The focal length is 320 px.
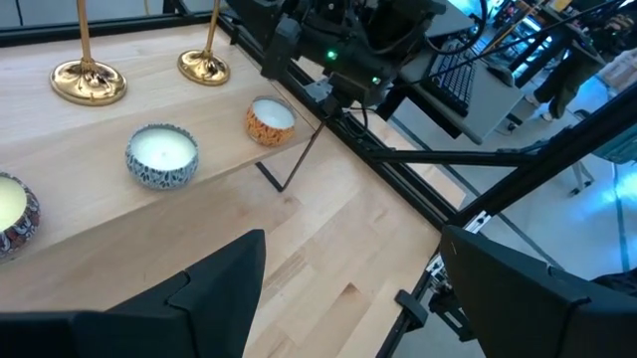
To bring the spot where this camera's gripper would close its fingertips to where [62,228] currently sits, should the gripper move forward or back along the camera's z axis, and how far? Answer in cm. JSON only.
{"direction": "forward", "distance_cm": 14.1}

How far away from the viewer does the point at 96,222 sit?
10.42 inches

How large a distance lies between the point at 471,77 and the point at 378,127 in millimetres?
490

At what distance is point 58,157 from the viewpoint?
283 mm

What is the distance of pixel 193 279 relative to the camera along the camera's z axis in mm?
70

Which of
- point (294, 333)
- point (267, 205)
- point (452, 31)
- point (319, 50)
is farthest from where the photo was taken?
point (452, 31)

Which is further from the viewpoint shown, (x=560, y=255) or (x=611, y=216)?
(x=611, y=216)

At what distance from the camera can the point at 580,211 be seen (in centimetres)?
312.5

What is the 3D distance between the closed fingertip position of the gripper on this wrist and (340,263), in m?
0.432

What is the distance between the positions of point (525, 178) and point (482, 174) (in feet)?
7.604

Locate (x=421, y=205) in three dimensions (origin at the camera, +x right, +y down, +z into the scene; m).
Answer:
(0.211, 0.049, 0.677)

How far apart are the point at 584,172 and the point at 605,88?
3.434 ft

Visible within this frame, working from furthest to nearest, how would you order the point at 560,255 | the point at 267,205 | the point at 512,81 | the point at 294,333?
the point at 560,255, the point at 512,81, the point at 267,205, the point at 294,333

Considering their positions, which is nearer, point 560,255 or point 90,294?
point 90,294

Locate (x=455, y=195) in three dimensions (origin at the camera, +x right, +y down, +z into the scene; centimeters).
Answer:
(32.1, 3.2, 76.9)

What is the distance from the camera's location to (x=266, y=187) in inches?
21.68

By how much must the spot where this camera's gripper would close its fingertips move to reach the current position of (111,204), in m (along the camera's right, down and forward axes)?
(-0.192, 0.000, 0.169)

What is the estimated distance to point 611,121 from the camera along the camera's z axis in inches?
17.02

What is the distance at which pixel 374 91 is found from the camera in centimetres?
38.7

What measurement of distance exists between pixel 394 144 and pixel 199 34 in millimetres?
517

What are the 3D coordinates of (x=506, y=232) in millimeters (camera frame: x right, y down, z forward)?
(1384, 374, 2394)

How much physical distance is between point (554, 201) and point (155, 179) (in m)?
3.627

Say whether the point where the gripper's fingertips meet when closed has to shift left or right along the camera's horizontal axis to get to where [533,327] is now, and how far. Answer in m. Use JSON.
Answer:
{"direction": "right", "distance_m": 0.034}

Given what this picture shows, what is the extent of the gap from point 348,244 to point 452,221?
0.801 feet

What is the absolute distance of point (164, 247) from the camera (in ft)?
1.386

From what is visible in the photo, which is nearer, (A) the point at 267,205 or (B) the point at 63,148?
(B) the point at 63,148

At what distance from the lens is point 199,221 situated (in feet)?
1.523
